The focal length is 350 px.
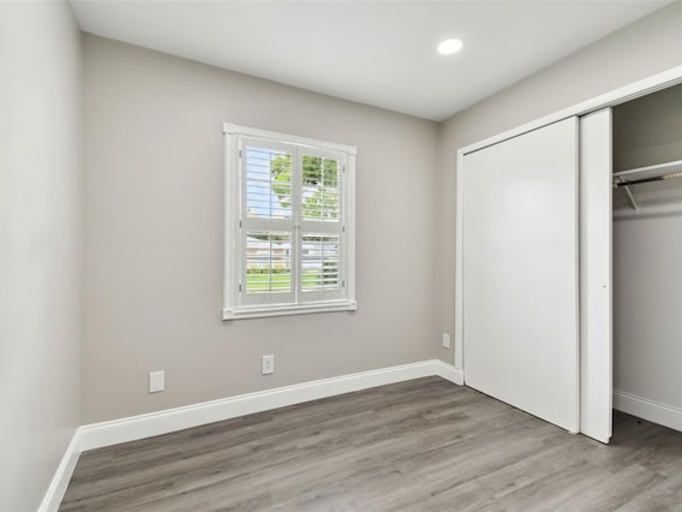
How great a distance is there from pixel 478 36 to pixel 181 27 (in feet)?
5.98

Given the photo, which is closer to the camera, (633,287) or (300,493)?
(300,493)

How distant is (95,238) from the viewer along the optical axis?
2225 millimetres

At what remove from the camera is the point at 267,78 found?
2.75 meters

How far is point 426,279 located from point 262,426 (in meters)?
2.01

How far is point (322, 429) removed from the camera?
2450 millimetres

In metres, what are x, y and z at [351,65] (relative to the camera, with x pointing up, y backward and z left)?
(1.37, -2.56, -0.08)

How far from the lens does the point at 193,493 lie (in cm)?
180

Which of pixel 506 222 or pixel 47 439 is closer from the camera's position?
pixel 47 439

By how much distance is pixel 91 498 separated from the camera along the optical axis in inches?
69.4

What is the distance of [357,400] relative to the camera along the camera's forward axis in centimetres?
293

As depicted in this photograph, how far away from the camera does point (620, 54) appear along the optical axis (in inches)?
84.1

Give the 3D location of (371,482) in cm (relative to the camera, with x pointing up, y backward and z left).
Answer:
(-120, -188, -16)

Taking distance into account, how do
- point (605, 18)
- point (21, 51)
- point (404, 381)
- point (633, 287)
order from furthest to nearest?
point (404, 381)
point (633, 287)
point (605, 18)
point (21, 51)

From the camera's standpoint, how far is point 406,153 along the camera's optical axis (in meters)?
3.42

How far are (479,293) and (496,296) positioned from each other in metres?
0.18

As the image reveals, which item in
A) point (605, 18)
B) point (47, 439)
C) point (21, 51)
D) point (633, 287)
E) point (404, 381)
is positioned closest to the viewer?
point (21, 51)

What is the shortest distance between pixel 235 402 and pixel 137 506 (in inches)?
37.0

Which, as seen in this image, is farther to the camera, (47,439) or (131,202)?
(131,202)

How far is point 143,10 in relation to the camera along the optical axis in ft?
6.59

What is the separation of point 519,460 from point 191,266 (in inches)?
95.1

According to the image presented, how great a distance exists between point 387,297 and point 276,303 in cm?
108

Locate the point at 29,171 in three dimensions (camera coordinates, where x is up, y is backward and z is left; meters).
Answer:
(0.33, -1.38, 1.20)
